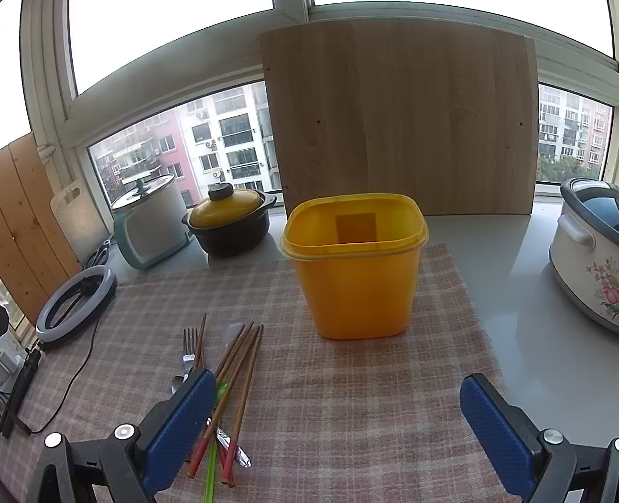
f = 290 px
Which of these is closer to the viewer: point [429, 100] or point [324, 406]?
point [324, 406]
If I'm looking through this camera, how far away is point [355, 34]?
0.425 m
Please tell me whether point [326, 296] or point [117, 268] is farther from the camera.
point [117, 268]
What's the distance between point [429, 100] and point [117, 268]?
0.783 m
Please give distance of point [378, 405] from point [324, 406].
0.056 m
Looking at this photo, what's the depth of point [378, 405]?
0.263 m
